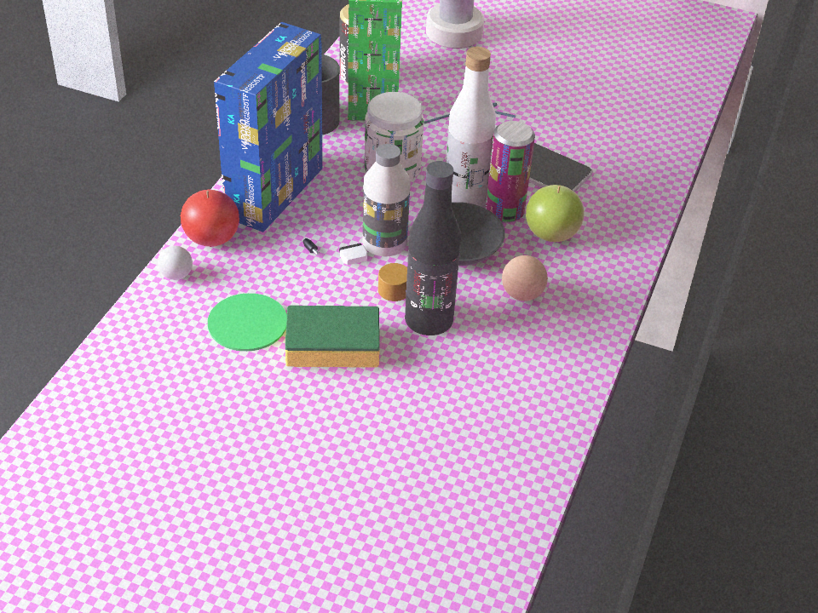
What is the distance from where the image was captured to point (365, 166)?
67.92 inches

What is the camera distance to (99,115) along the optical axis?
317.0cm

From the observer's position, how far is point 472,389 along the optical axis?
57.09 inches

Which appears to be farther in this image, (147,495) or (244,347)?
(244,347)

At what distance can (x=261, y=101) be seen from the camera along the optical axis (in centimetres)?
150.1

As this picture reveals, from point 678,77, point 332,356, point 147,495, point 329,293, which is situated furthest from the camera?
point 678,77

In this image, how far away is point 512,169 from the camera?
5.253ft

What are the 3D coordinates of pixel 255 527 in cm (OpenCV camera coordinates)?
(-16.0, 23.0, 129.9)

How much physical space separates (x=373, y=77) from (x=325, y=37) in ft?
5.80

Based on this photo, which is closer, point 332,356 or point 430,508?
point 430,508

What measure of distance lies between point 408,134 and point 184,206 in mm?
312

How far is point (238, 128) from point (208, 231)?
13.5 cm

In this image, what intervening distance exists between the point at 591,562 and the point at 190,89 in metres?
1.70

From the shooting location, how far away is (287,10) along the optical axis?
356.7 centimetres

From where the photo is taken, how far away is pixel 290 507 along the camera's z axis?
1319 millimetres

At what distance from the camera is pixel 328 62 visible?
1781mm

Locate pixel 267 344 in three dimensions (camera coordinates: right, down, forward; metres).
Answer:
(-0.169, 0.045, 1.483)
